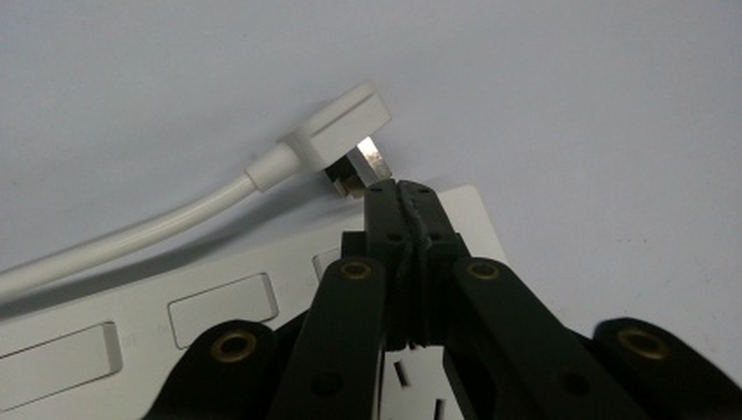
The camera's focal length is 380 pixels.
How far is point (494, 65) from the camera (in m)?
0.182
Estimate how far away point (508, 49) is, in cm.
18.6
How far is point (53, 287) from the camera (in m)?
0.129
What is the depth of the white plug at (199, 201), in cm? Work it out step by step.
True span ≈ 12.6 cm
Edges: (34, 288), (384, 105)
Span in the image = sqrt((384 - 34)^2 + (288 - 105)^2) = 395 px
Depth = focal length * true span / span in the image = 380 * 12.6 / 395 = 12.1 cm
